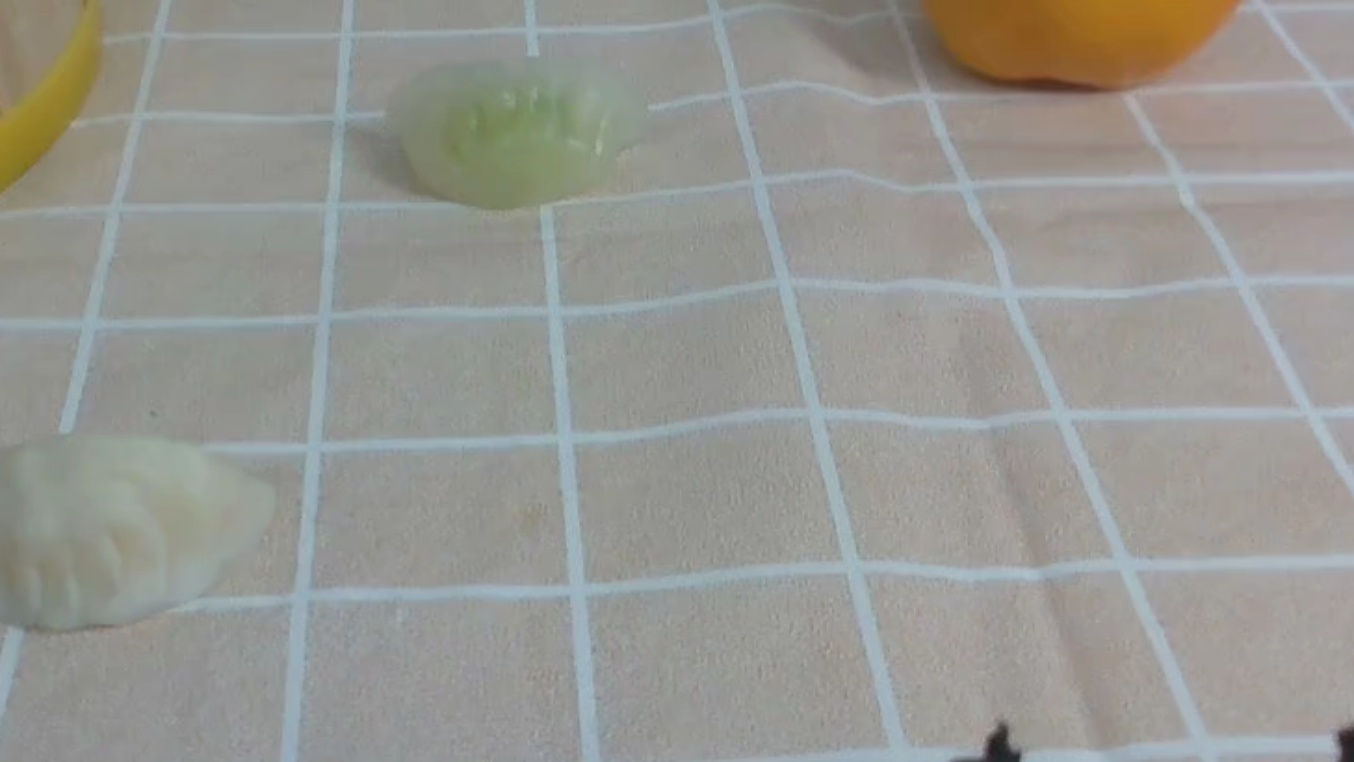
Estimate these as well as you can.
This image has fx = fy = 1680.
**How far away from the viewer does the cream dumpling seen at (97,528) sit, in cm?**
Approximately 28.3 cm

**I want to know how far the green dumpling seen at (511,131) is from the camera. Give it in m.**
Approximately 0.375 m

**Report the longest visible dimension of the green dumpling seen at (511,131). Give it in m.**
Approximately 0.058 m

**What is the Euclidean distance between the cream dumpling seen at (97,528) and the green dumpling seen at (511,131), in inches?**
Approximately 5.6 in

